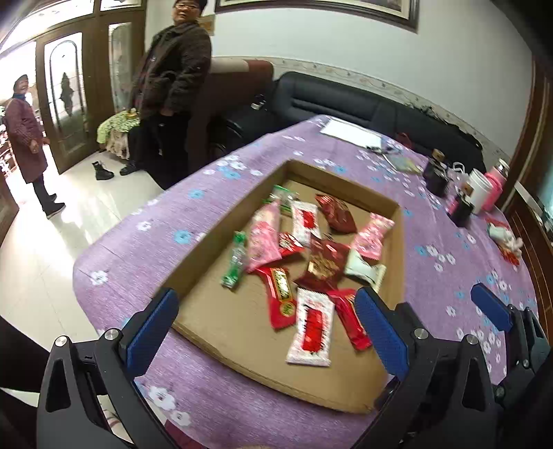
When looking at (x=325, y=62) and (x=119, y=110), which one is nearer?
(x=325, y=62)

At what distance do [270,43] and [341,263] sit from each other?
2.082 meters

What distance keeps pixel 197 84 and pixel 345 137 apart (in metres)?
0.694

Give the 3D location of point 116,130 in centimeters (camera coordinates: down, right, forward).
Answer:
(-92.8, -144.0, 151.8)

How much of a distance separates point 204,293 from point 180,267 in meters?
0.037

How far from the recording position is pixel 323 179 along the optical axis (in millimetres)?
331

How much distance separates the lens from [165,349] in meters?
0.148

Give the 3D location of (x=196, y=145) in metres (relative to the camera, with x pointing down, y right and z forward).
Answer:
(-0.544, -0.466, 1.299)

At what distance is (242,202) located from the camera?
0.257 meters

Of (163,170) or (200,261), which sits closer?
(200,261)

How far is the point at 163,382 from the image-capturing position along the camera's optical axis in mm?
126

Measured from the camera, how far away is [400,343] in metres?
0.059

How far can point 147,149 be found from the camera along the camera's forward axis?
1.027 meters

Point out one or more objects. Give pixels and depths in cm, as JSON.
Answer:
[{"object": "cardboard tray", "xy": [394, 235], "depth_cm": 26.0}, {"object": "white-and-red packet", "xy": [311, 326], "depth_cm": 17.2}, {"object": "dark red pouch", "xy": [325, 264], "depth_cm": 21.0}, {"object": "cream packet", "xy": [365, 269], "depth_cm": 21.5}, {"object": "red bar", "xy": [349, 323], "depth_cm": 17.6}, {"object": "green candy", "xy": [234, 261], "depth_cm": 20.9}]

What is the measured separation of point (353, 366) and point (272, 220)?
182 mm

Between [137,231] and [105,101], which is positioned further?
[105,101]

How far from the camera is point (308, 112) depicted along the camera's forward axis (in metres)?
1.395

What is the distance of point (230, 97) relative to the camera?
1287mm
